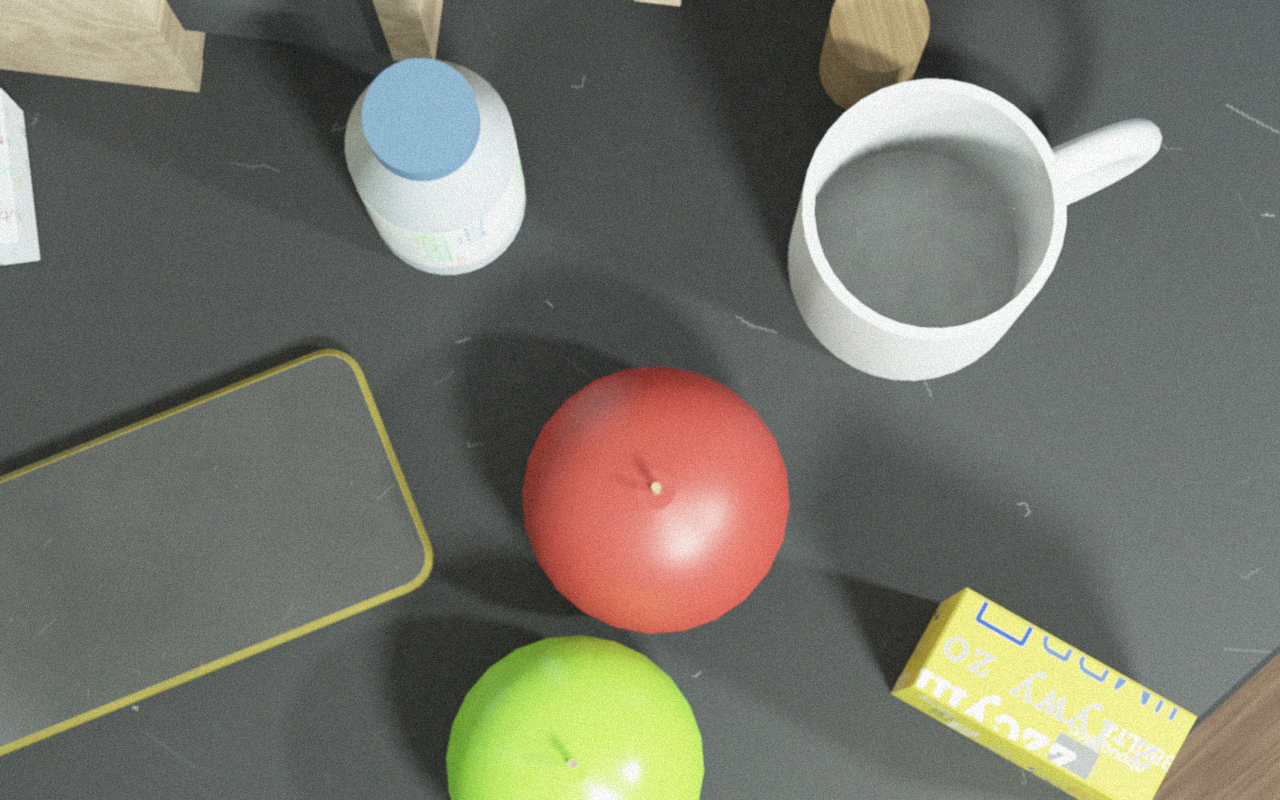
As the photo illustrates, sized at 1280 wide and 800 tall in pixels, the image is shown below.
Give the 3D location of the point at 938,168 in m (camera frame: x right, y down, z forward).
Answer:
(0.087, -0.068, 1.042)

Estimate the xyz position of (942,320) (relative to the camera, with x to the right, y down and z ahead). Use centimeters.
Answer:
(8.8, -2.3, 103.7)

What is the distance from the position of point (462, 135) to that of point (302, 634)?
0.605 ft

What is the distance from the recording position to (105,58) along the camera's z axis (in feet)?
3.323

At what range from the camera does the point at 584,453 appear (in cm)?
97.4

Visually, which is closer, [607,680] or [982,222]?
[607,680]

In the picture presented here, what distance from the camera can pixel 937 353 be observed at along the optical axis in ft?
3.200

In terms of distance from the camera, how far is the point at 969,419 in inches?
40.89

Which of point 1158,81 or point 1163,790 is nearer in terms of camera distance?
point 1158,81

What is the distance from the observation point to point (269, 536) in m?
1.027

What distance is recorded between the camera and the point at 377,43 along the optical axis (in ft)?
3.368

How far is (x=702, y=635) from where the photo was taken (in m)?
1.032

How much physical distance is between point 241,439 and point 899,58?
219 mm

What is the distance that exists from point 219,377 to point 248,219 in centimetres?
4.7

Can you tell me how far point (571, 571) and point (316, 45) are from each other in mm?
179

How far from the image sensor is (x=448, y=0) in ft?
3.451

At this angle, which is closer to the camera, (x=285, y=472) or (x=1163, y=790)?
(x=285, y=472)
